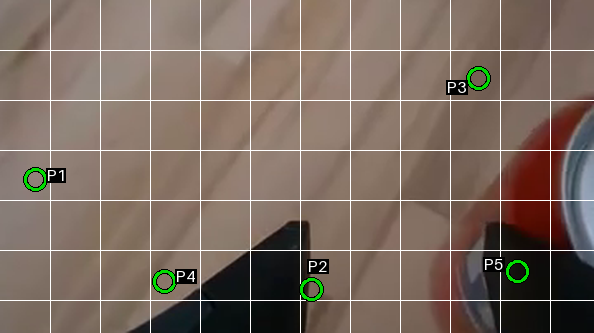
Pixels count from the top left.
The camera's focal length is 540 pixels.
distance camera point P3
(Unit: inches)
9.3
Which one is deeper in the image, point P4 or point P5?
point P4
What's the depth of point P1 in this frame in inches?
9.2
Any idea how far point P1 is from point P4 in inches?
2.9
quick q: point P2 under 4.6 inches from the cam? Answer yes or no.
no
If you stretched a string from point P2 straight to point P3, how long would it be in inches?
4.7
